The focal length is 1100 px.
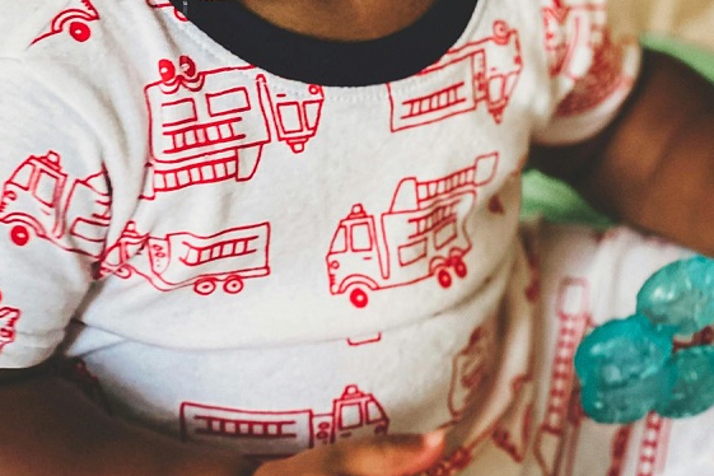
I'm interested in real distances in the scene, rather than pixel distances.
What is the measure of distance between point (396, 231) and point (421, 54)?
0.29ft

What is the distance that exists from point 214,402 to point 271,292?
0.23 feet

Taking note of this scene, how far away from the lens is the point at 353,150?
529 mm

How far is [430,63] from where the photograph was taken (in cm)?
54

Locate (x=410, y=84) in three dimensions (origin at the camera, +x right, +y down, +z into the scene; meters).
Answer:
(0.03, -0.07, 0.53)

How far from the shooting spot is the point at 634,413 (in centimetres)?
61

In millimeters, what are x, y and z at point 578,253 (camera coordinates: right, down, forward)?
(146, 10, 730)

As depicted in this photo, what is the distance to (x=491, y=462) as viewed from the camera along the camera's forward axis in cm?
63

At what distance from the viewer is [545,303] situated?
2.34 feet

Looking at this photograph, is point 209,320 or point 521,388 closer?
point 209,320

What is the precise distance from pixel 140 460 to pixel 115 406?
0.19ft

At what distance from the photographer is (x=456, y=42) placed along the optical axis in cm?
55

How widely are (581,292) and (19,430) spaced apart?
366 millimetres

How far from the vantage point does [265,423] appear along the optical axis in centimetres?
57

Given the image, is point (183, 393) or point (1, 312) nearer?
point (1, 312)

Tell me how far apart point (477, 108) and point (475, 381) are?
157 mm

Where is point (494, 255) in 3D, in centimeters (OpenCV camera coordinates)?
(8, 1, 61)

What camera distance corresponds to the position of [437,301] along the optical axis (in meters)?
0.58

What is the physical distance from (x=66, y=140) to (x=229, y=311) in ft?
0.40

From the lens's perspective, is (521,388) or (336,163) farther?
(521,388)

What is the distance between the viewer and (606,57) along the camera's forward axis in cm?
66
